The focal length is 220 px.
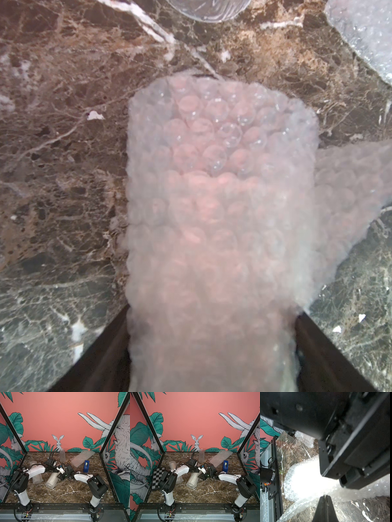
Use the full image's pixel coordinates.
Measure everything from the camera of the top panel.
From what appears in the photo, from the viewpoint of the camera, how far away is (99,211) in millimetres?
141

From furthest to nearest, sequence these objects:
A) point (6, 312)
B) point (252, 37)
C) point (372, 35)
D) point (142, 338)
point (372, 35)
point (252, 37)
point (6, 312)
point (142, 338)

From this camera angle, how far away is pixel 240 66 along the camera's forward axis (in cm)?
16.4

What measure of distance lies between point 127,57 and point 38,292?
144 mm

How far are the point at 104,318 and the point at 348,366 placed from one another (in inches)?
5.12

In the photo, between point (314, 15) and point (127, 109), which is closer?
point (127, 109)

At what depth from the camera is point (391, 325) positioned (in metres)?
0.198

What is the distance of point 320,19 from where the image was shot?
18.2 cm

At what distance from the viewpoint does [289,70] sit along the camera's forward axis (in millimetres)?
174

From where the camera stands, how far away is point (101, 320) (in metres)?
0.141

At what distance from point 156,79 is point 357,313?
0.803 feet

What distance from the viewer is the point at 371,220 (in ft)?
0.632

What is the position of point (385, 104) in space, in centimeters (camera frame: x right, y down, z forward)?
(18.5, -8.3, 19.9)

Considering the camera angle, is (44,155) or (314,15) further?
(314,15)

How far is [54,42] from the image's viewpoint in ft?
0.446

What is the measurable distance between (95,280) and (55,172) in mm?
66

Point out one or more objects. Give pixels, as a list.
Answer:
- roll (217,204)

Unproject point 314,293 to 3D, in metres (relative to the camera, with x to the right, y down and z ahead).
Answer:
(0.099, 0.075, 0.178)
